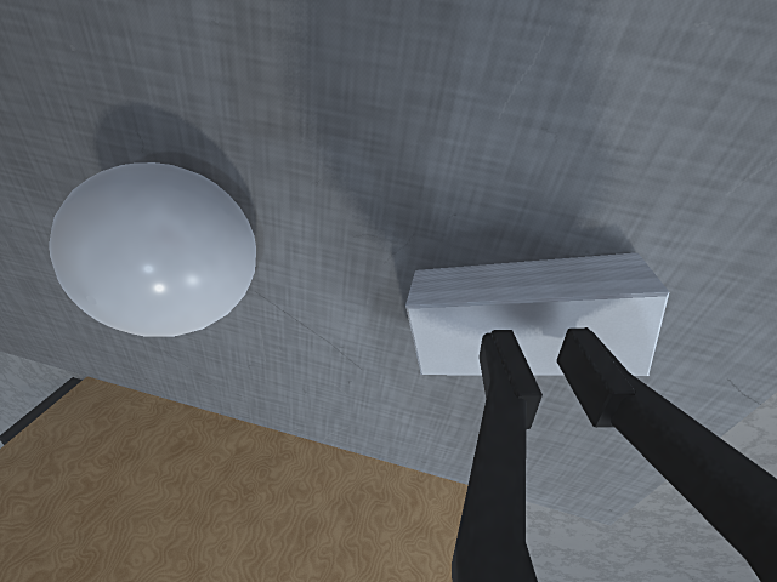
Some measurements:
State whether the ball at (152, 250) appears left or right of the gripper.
Left.
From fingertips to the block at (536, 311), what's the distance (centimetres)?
Around 1.3 cm.
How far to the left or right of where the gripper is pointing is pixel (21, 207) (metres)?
Left by 0.244 m.
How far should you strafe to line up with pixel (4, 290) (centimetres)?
Left by 30.1 cm.
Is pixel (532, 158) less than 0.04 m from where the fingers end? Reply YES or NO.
NO.
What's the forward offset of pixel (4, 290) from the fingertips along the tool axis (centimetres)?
Around 10.9 cm.
